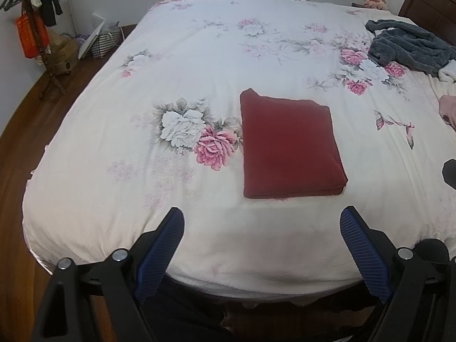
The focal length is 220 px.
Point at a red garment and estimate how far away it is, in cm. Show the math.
Location: (290, 148)
Endpoints: (242, 144), (335, 140)
Apparent size = √((335 − 242)² + (144 − 140)²) = 93 px
True size ≈ 23.1 cm
Distance from the camera = focal length × true size ÷ apparent size = 220 × 23.1 ÷ 93 = 54.6 cm
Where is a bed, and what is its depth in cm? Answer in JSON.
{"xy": [197, 58], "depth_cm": 81.8}
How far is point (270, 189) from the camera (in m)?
0.46
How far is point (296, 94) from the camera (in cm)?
71.0
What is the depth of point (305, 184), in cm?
47.2
